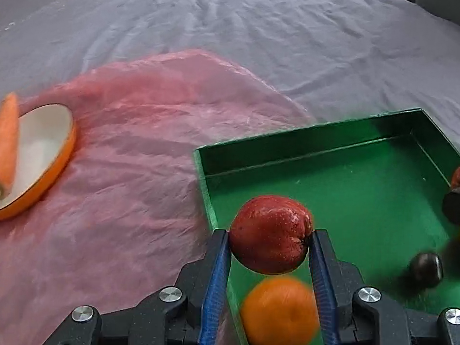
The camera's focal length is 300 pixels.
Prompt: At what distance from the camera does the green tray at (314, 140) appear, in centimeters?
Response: 24.9 centimeters

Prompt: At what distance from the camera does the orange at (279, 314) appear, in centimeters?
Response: 13.7 centimeters

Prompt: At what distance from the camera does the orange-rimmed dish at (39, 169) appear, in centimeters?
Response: 24.2 centimeters

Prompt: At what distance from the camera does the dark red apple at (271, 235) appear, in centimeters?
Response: 10.7 centimeters

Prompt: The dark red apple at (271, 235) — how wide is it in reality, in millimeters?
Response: 31 millimeters

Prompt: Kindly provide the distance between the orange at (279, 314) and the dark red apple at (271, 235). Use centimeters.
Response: 5.9 centimeters

